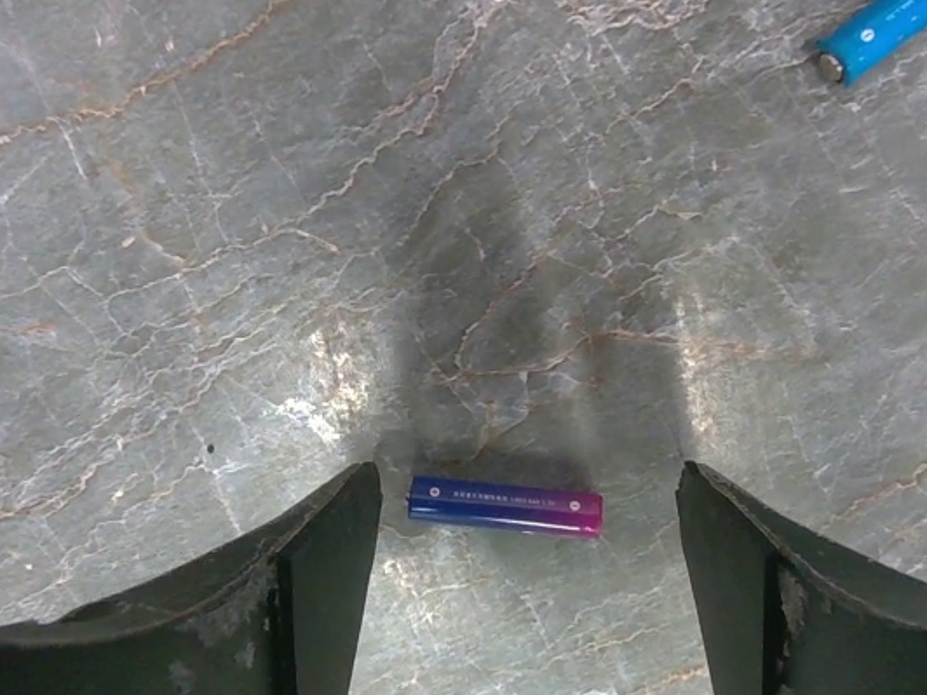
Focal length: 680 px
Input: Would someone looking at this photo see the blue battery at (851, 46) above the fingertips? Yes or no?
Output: yes
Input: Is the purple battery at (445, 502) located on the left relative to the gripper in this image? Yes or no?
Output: yes
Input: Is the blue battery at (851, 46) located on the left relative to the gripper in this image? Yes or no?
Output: no
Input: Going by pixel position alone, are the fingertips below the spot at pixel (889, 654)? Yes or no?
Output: no
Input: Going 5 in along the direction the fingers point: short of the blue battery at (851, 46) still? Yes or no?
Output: no
